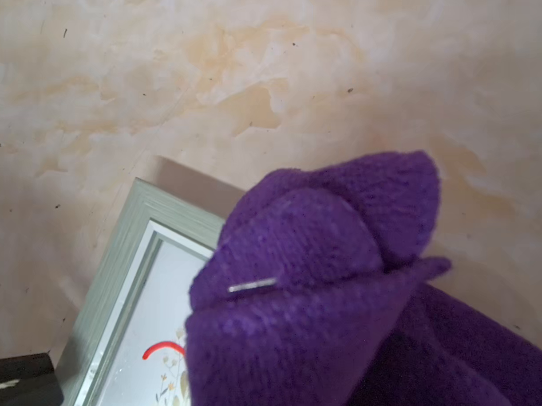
1. What's the z-distance of the spot at (490, 198) from the camera?
I'd estimate 15.7 centimeters.
2. Out of the spot at (102, 46) and the spot at (53, 338), which one is the farther away?
Looks like the spot at (102, 46).
3. Not the pixel distance, the real one: how far is the spot at (102, 46) from the spot at (53, 338)?
They're about 19.6 centimeters apart.
4. Say the depth of the spot at (16, 26).
Roughly 23.5 centimeters from the viewpoint.
5. For this image, is the camera closer to the spot at (25, 363) or not, when compared with the spot at (16, 162)? Return a boolean.
true
